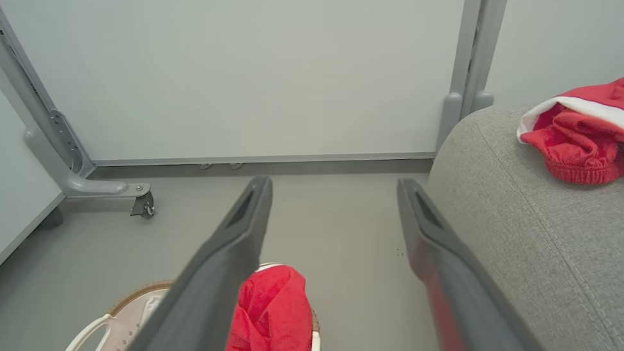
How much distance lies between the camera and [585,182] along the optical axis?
259mm

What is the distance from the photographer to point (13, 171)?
0.650m

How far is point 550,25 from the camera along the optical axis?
571 millimetres

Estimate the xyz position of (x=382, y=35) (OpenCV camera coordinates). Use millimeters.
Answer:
(141, -282, 614)

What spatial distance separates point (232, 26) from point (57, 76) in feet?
1.482

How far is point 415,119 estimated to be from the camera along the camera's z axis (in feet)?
2.368

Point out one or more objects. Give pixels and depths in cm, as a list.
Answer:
- seat (584,263): 22.8 cm

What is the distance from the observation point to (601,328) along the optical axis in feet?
0.655

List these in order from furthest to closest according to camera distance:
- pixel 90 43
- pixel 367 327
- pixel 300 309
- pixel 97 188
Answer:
pixel 97 188, pixel 90 43, pixel 367 327, pixel 300 309

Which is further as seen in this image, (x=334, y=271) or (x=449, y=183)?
(x=334, y=271)

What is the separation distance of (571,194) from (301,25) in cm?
53.3

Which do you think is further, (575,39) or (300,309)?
(575,39)

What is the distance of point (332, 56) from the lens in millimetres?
648

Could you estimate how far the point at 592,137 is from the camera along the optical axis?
262 millimetres

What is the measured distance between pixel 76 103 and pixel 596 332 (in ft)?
3.263

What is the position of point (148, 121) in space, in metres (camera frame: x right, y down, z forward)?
(-0.406, -0.134, 0.782)

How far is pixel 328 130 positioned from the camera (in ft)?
2.488

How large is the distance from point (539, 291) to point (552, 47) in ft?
1.915
